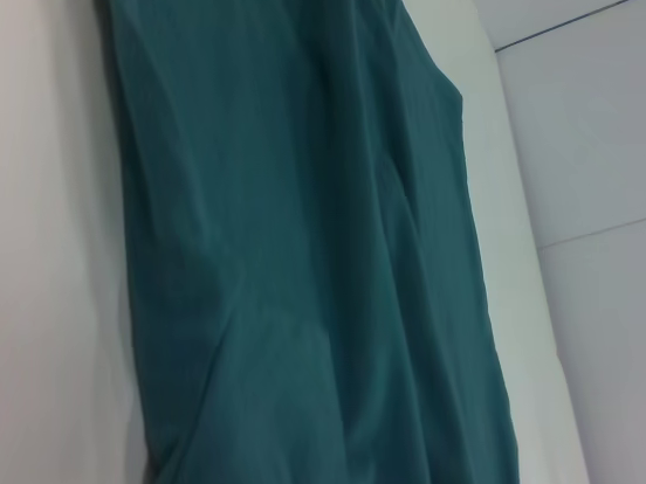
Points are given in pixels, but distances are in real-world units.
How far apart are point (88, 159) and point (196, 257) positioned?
41mm

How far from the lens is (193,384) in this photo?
18.6cm

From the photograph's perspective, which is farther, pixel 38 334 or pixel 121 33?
pixel 121 33

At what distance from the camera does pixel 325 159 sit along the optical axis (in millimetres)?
339

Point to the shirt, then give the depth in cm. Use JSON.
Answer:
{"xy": [306, 267], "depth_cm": 30.0}

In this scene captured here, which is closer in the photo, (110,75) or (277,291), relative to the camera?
(110,75)

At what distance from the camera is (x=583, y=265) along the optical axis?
103.9 centimetres

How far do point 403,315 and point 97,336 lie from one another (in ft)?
0.666

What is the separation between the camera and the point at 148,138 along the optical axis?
7.95 inches

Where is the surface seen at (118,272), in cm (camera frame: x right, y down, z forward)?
(-5.6, 0.9, 19.7)

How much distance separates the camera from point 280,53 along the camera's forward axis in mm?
341

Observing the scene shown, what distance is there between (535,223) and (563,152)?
12.9cm

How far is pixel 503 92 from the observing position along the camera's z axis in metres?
1.232

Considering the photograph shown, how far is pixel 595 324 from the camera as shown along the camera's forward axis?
99.4 centimetres

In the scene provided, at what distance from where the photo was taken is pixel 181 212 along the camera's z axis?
0.652 ft

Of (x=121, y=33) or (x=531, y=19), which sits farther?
(x=531, y=19)

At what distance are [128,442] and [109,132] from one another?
8.9 centimetres

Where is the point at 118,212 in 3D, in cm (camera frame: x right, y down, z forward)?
(-5.8, -0.9, 20.4)
